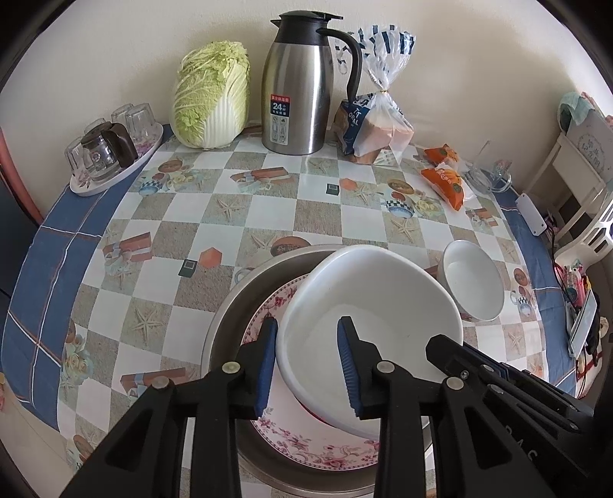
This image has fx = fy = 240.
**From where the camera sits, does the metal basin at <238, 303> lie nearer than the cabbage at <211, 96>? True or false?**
True

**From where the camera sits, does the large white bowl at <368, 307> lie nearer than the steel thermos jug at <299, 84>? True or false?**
True

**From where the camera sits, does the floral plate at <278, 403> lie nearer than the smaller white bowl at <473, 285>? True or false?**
True

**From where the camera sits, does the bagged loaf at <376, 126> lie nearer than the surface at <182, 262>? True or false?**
False

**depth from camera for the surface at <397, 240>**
323 mm

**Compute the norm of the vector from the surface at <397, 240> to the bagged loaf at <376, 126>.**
189 mm

